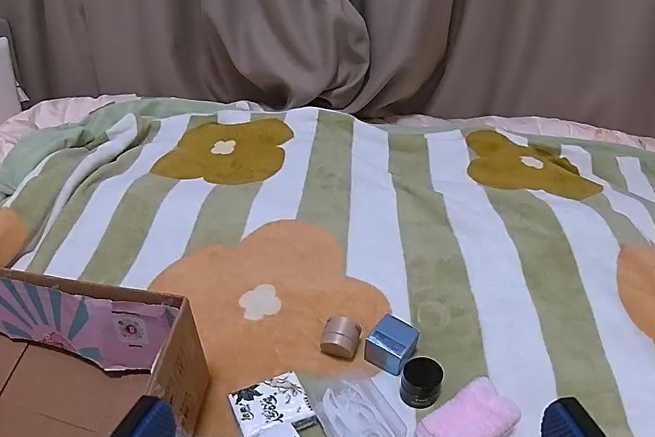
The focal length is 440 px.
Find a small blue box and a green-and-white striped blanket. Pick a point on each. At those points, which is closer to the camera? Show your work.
Small blue box: at (392, 340), depth ≈ 39.2 cm
Green-and-white striped blanket: at (609, 276), depth ≈ 45.4 cm
Compare the depths: 39.2 < 45.4
Closer: small blue box
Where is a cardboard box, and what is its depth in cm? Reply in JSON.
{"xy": [19, 407], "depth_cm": 31.8}
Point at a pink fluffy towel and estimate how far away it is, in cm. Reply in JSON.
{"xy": [479, 416], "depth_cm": 32.2}
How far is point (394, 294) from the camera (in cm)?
46.3
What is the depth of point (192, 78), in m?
0.988
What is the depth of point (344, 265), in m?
0.503
